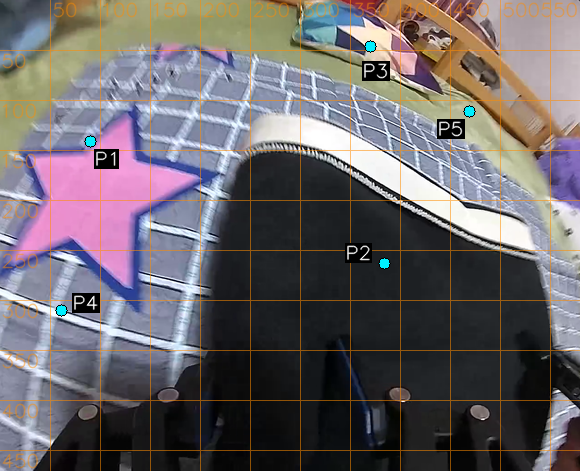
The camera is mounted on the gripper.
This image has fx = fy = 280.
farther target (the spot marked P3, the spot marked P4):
spot marked P3
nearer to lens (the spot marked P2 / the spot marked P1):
spot marked P2
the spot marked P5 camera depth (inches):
27.9
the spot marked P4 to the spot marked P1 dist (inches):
5.8
